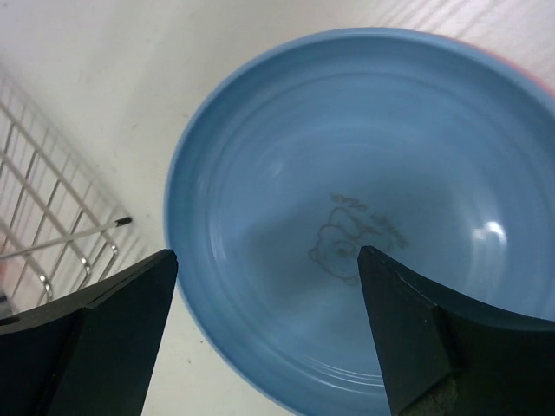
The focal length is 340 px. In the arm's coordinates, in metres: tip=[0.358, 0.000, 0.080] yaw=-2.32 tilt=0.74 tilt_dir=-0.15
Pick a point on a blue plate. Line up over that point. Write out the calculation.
Blue plate: at (364, 156)
Where the gripper would land: (303, 228)
Error right in the picture ≈ 0.030 m
Error up in the picture ≈ 0.039 m
Picture right, in the arm's axes = (cos(yaw), sin(yaw)) = (cos(-2.32), sin(-2.32)) = (-0.681, -0.732)
Picture up, in the arm's axes = (-sin(yaw), cos(yaw)) = (0.732, -0.681)
Move = error right · picture right + error up · picture up = 0.030 · (-0.681, -0.732) + 0.039 · (0.732, -0.681) = (0.008, -0.049) m
Target = tip + move = (0.358, 0.000) + (0.008, -0.049) = (0.366, -0.049) m
Distance to move = √(0.008² + (-0.049)²) = 0.050 m
Lined up already (within 0.02 m)? 0.050 ≥ 0.02, so no
